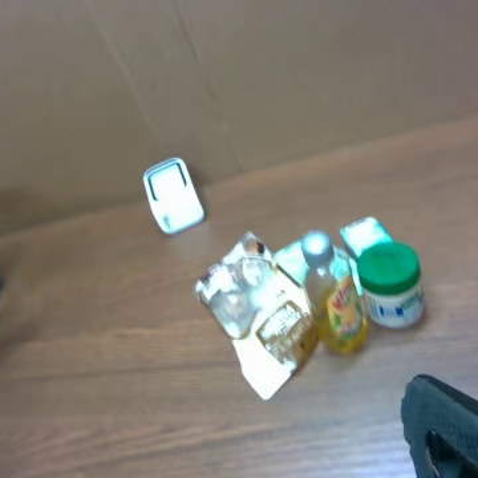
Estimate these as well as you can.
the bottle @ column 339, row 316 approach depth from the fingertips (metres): 0.323
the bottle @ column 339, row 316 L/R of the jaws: right
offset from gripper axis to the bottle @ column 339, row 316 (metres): right: 0.152 and down: 0.204
